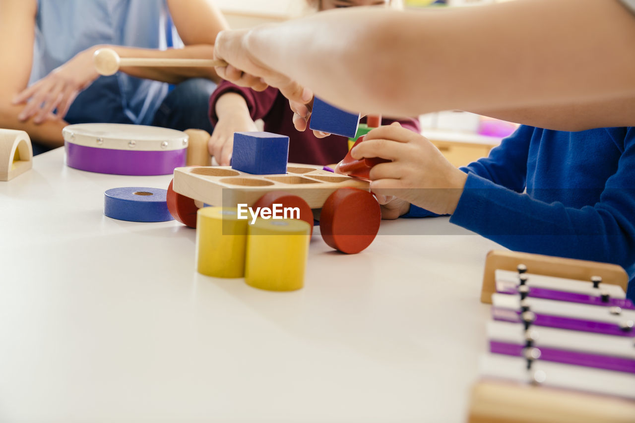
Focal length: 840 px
Q1. Compared with the yellow cylinder block at pixel x=277, y=254, is the wooden shape sorter toy at pixel x=285, y=183 farther from the camera?
A1. Yes.

Q2. Please verify whether the lens is less than 10 inches from the spot at pixel x=445, y=30.
A2. No.

Q3. Distance from the yellow cylinder block at pixel x=277, y=254 to the wooden shape sorter toy at pixel x=285, y=183?
A3. Approx. 6.2 inches.

Q4. I'd like the distance from the camera to the spot at pixel x=398, y=93.
A4. Approx. 27.3 inches.

Q5. What depth would a depth sensor at the camera report for the spot at pixel x=367, y=83?
A5. Approx. 27.2 inches.

Q6. Could you check if the spot at pixel x=609, y=82 is closer to the camera than 14 inches?
A6. No.

